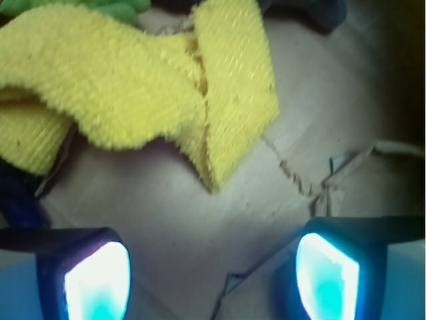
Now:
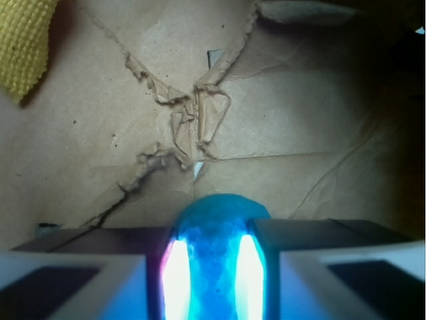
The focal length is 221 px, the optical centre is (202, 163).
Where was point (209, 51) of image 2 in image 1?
[331, 158]
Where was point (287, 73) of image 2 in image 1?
[379, 174]
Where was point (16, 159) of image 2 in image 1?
[205, 230]
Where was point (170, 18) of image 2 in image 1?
[308, 133]
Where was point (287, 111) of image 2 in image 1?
[378, 199]
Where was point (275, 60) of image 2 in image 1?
[374, 166]
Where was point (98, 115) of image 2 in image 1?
[263, 200]
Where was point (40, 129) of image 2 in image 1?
[224, 209]
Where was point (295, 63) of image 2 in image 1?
[385, 168]
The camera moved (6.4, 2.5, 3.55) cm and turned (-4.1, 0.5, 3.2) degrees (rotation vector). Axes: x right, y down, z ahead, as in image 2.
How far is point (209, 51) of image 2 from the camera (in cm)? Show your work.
In image 1: (331, 158)
Lens distortion: small
Without the rotation = (331, 158) rotated by (4.1, -0.5, -3.2) degrees = (328, 135)
Disparity in x = 328 - 209 = 119 px
Pixels from centre = 328 - 202 = 126 px
Depth = (focal length * move right - pixels from centre * move ahead) / disparity = (221 * 6.4 - 126 * 3.55) / 119 = (1414.4 - 447.3) / 119 = 967.1 / 119 = 8.1 cm
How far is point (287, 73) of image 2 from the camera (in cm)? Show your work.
In image 1: (379, 174)
Lens distortion: too large to triangulate
Depth ~ 7.7 cm
